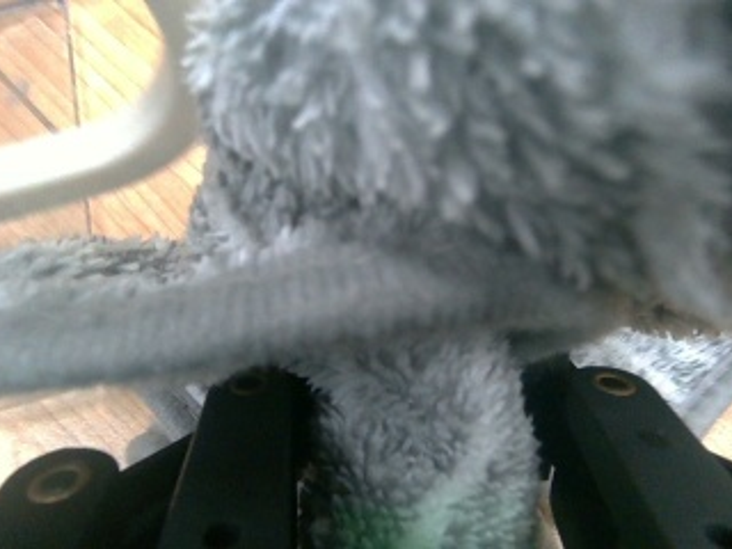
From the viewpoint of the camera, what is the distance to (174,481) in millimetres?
66

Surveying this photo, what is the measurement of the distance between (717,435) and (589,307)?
91 millimetres

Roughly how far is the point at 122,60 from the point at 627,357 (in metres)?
0.197

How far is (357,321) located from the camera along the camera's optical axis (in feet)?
0.236

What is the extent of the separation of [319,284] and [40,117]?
6.45 inches

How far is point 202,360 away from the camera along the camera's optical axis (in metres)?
0.076

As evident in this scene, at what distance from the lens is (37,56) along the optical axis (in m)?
0.188

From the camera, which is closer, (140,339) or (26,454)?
(140,339)

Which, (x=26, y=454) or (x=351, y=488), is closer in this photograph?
(x=351, y=488)

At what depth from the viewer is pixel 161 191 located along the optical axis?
16.5 centimetres

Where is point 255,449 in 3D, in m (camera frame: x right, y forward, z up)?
(-0.014, 0.060, -0.021)

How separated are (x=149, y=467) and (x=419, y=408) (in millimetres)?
37

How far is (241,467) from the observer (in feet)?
0.187

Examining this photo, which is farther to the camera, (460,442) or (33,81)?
(33,81)

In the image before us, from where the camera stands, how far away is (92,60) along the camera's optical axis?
0.609 feet

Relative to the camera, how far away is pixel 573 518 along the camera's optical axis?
65 mm

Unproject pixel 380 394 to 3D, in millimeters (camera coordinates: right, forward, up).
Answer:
(2, 71, -17)
